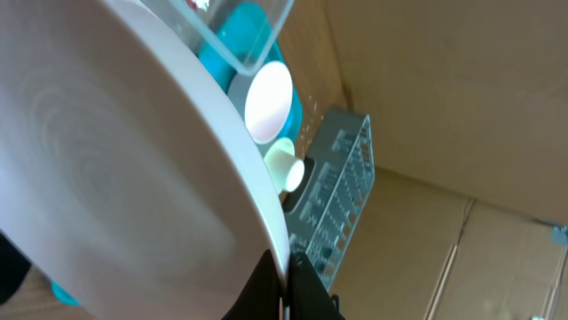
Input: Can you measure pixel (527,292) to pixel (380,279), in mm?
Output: About 509 mm
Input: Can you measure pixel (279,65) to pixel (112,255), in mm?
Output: About 339 mm
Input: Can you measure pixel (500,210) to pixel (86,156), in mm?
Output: About 1394 mm
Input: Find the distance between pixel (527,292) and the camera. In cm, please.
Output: About 103 cm
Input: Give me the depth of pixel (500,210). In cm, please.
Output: About 113 cm
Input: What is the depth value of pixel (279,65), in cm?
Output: About 41 cm
